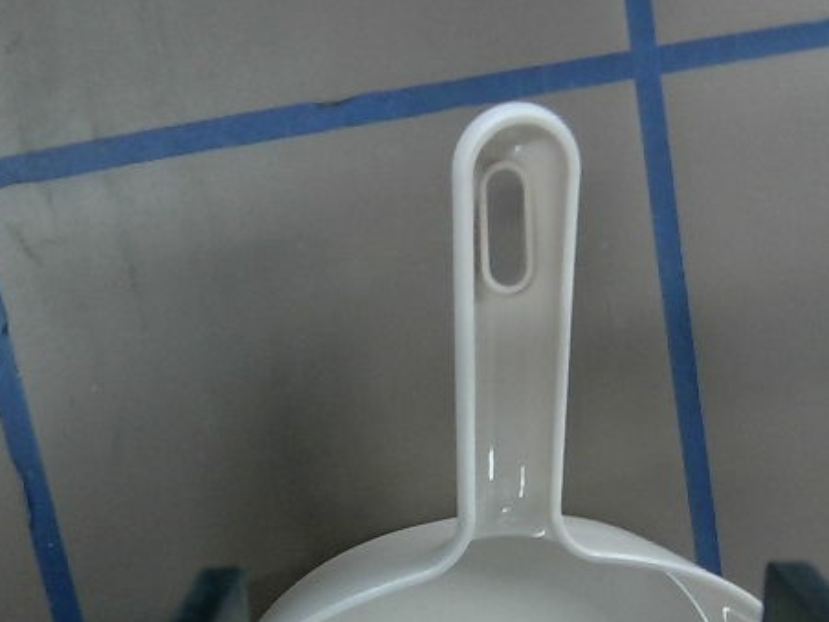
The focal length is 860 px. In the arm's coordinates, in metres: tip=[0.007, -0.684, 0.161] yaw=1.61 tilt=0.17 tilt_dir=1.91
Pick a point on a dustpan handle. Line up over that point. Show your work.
Dustpan handle: at (514, 164)
Spot straight below the gripper: (414, 404)
Error right in the picture ≈ 0.037 m
Error up in the picture ≈ 0.085 m
Picture right, in the arm's axes = (cos(yaw), sin(yaw)) = (cos(1.61), sin(1.61)) = (-0.039, 0.999)
Picture up, in the arm's axes = (-sin(yaw), cos(yaw)) = (-0.999, -0.039)
Move = error right · picture right + error up · picture up = 0.037 · (-0.039, 0.999) + 0.085 · (-0.999, -0.039) = (-0.086, 0.034) m
Goal = tip + move = (0.007, -0.684) + (-0.086, 0.034) = (-0.079, -0.650) m
Distance to move = √((-0.086)² + 0.034²) = 0.092 m
Lined up already (within 0.02 m)? 0.092 ≥ 0.02, so no
